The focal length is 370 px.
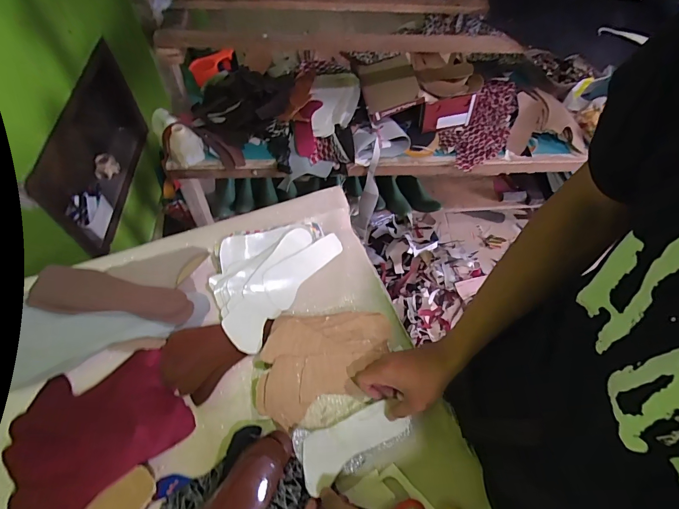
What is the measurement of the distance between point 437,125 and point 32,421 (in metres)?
1.027

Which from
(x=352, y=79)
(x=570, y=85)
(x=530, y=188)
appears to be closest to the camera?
(x=352, y=79)

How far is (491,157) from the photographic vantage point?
39.74 inches

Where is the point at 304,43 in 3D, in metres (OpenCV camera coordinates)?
(-0.079, -0.474, 0.839)

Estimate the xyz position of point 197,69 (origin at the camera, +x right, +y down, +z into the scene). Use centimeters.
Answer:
(-39.9, -51.9, 104.6)

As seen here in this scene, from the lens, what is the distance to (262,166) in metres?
0.960

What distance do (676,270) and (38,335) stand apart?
740 millimetres

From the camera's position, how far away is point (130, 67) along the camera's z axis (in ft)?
4.133

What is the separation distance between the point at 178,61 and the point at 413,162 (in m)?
0.611

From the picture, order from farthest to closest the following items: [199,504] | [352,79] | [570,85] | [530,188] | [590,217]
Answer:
[530,188] > [570,85] > [352,79] > [199,504] > [590,217]

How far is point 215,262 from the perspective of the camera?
0.664m

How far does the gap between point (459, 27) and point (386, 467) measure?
111.1 centimetres

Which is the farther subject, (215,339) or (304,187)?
(304,187)

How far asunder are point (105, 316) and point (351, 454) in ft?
1.385

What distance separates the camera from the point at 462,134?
3.347 ft

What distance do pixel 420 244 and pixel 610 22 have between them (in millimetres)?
904

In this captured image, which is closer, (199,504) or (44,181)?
(199,504)

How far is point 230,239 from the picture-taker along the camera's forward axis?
63.5 cm

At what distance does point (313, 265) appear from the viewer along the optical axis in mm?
663

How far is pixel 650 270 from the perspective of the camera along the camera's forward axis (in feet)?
0.800

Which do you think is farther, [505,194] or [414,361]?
[505,194]

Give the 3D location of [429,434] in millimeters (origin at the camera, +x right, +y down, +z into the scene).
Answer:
(131, 262, 544)

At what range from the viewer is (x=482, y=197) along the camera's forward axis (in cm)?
147.8
